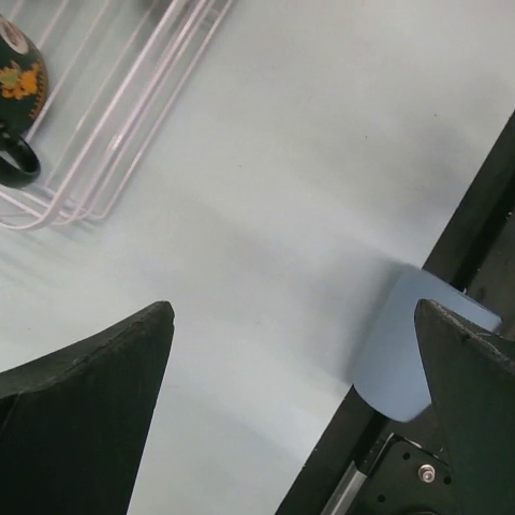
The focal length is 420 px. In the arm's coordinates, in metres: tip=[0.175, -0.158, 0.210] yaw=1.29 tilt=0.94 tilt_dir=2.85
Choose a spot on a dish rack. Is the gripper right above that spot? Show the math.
Dish rack: pixel (120, 58)
Spot straight below the gripper: (290, 295)
Offset right in the picture ≈ -0.143 m
Offset up in the picture ≈ 0.200 m
Picture right, in the arm's axes = (cos(yaw), sin(yaw)) = (cos(1.29), sin(1.29)) = (0.277, 0.961)
Picture up, in the arm's axes = (-sin(yaw), cos(yaw)) = (-0.961, 0.277)
Move = offset right × picture right + offset up × picture up = -0.143 × (0.277, 0.961) + 0.200 × (-0.961, 0.277) = (-0.232, -0.082) m
Target = tip + move = (0.175, -0.158) + (-0.232, -0.082) = (-0.057, -0.240) m
Length of the move = √((-0.232)² + (-0.082)²) = 0.246 m
Lined up (within 0.02 m)? 0.246 ≥ 0.02, so no
